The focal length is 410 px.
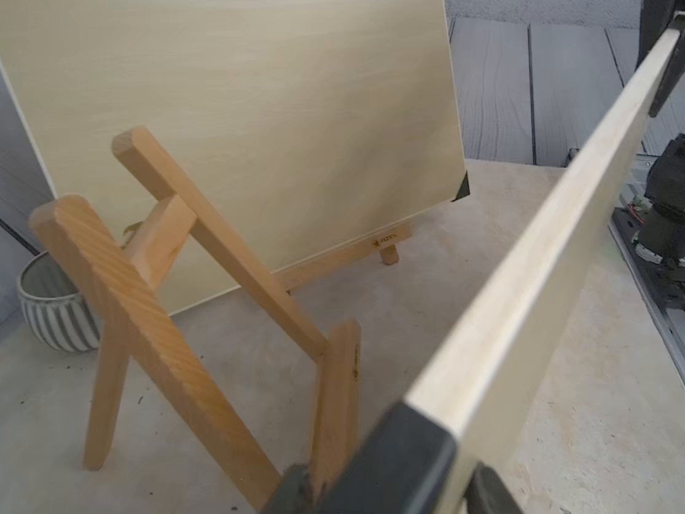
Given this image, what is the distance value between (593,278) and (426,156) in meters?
0.25

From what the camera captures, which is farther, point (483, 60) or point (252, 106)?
point (483, 60)

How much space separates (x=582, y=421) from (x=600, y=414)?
0.02m

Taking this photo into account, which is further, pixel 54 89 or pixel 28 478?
pixel 28 478

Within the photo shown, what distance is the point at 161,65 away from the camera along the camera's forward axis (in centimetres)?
34.1

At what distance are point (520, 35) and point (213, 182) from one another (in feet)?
2.18

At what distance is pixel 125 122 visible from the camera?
1.108ft

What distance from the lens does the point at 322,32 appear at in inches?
15.73

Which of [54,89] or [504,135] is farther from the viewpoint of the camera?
[504,135]

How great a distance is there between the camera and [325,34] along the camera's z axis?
40.2 cm

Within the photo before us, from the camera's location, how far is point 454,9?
2.381 feet

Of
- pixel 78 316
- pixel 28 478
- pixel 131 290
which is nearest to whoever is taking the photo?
pixel 131 290

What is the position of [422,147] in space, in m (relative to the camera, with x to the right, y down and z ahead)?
(0.106, -0.130, 0.510)

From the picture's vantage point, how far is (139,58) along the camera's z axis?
0.33 meters

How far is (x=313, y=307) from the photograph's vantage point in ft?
1.50

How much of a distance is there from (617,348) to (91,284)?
45.4cm

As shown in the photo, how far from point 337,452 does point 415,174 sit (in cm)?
32.6

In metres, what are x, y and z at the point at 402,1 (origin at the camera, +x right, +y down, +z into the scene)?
(0.068, -0.260, 0.434)

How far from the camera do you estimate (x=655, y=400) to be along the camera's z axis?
362 millimetres

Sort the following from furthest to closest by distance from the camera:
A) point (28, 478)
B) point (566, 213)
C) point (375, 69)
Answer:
point (375, 69) → point (28, 478) → point (566, 213)

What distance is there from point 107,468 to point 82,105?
10.26 inches

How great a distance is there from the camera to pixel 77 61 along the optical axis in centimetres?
31.4

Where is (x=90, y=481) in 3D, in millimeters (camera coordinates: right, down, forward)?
(-189, 159, 336)
